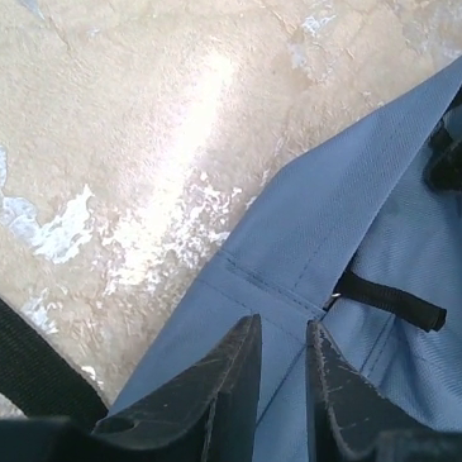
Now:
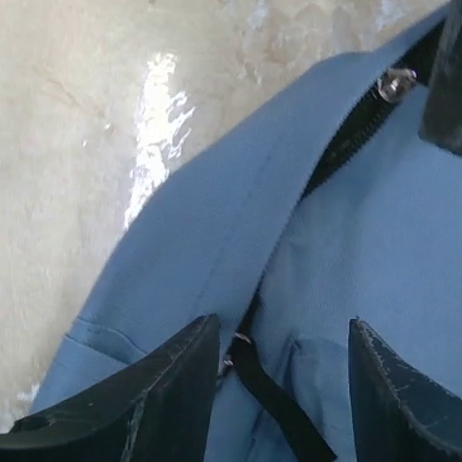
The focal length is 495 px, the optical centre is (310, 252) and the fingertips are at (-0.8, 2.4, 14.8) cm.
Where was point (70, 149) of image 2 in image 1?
[228, 16]
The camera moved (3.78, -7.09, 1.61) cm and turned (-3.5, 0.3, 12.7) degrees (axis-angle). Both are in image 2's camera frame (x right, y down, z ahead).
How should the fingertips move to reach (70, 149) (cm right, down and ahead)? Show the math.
In image 1: (228, 16)
Lens distortion: small
Without the rotation = (228, 16) rotated by (3.5, -0.3, -12.7) degrees = (168, 3)
Disparity in y = 3 - 149 = -146 px
Pixels from centre = 3 - 252 = -249 px
Depth = (focal length × move down - pixels from centre × move ahead) / disparity = (495 × (-7.09) - (-249) × 1.61) / (-146) = (-3509.55 - (-400.89)) / (-146) = -3108.66 / (-146) = 21.3 cm
Right of the camera ≈ -10.5 cm
Down from the camera ≈ -4.4 cm
Offset = (right, down, depth) - fingertips = (-10.5, -4.4, 21.3) - (-0.8, 2.4, 14.8) = (-9.7, -6.8, 6.5) cm
Would the fingertips close on that exact spot? no
